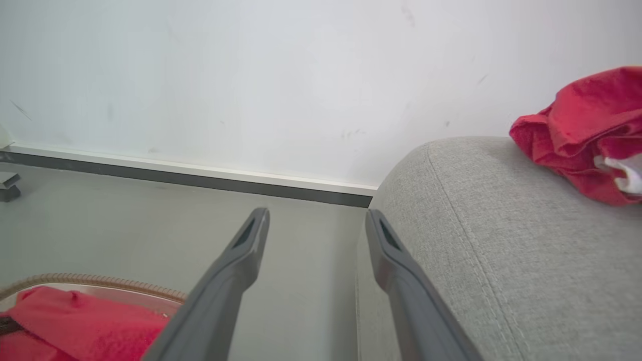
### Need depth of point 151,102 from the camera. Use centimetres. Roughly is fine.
54 centimetres.

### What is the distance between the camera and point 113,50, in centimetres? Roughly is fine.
47 centimetres.

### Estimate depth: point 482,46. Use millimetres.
414 millimetres.

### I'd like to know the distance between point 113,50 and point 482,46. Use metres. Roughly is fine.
0.70 metres.

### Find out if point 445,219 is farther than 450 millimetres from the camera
No.

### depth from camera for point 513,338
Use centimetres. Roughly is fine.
13 centimetres.

